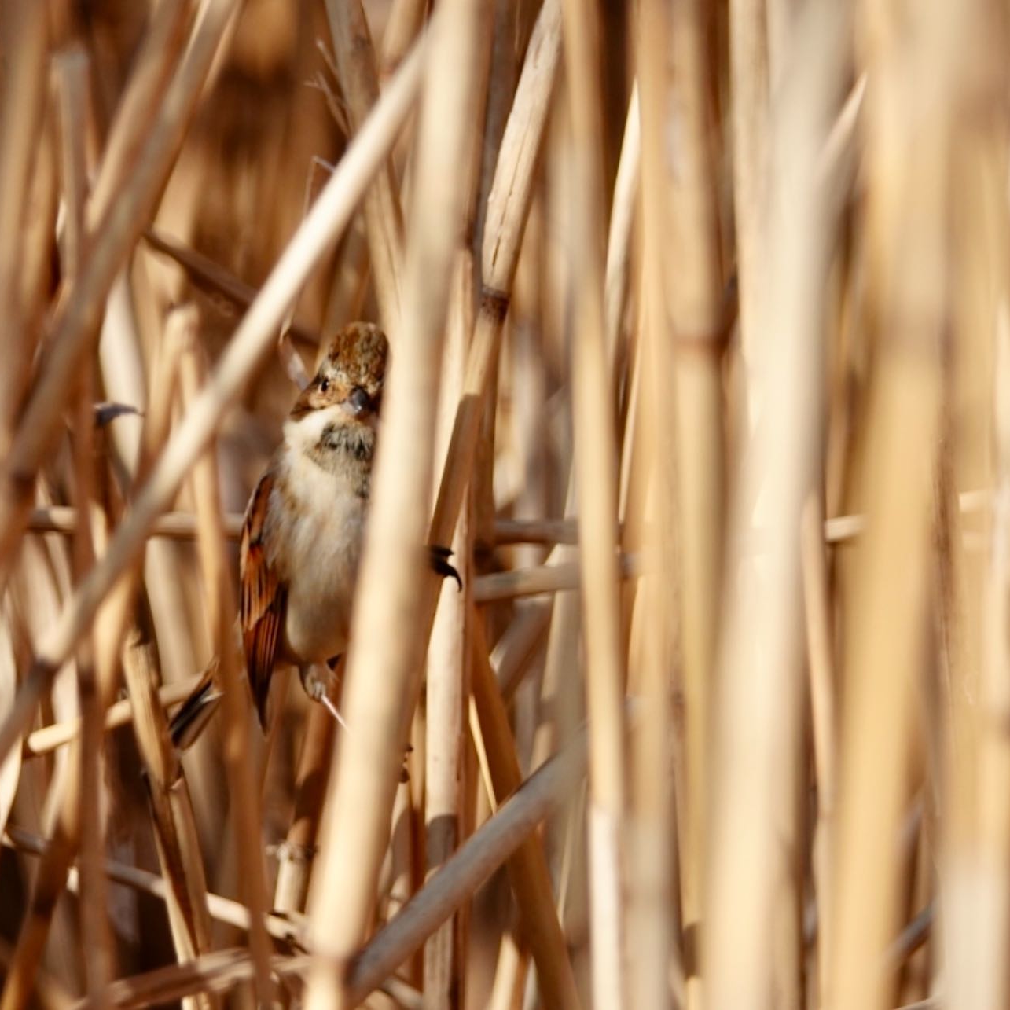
the small bird depth value ... 63.0 cm.
camera range to the point at (805, 219) ... 36.6 cm.
the small bird at (308, 529) to the point at (805, 219) dist ... 28.1 cm.
farther object (the point at (671, 178) | the point at (255, 210)) ... The point at (255, 210).
real distance the point at (671, 178) to the point at (358, 809) ... 11.9 cm.
